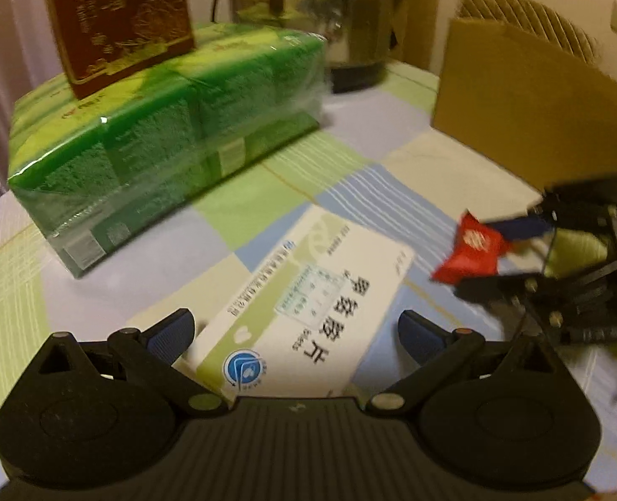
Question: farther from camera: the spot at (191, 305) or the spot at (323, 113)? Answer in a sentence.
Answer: The spot at (323, 113) is the farther one.

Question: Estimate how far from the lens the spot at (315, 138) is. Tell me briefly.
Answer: 28.2 centimeters.

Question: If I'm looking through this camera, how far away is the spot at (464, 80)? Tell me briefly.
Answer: Somewhere near 24.2 centimeters.

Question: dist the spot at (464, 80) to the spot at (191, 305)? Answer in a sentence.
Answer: I'd say 30.2 centimeters.

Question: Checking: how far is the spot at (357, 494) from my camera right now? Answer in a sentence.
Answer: I'd say 3.9 centimeters.

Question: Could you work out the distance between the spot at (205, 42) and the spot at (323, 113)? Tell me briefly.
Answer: About 14.8 centimeters, straight-line.

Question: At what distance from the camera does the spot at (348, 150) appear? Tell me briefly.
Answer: Maybe 26.9 centimeters.

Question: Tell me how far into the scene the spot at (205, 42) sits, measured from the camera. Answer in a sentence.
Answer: It's about 22.1 centimeters away.

